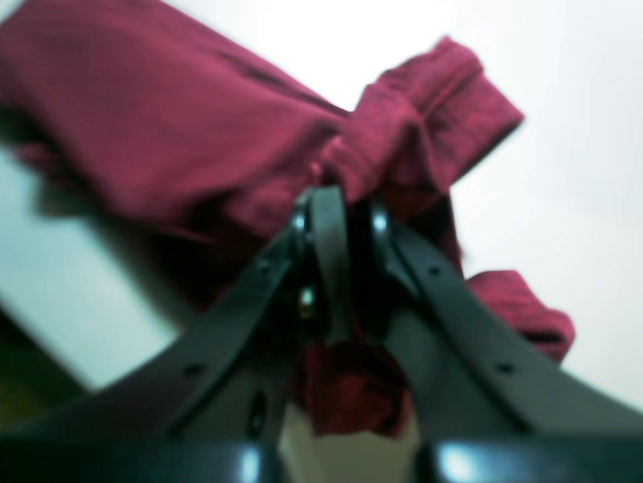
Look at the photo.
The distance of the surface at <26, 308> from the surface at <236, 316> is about 21.1 cm.
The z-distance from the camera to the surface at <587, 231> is 21.4 cm.
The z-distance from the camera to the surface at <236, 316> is 7.1 cm.
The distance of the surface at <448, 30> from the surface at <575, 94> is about 9.6 cm.
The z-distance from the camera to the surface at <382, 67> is 23.8 cm.
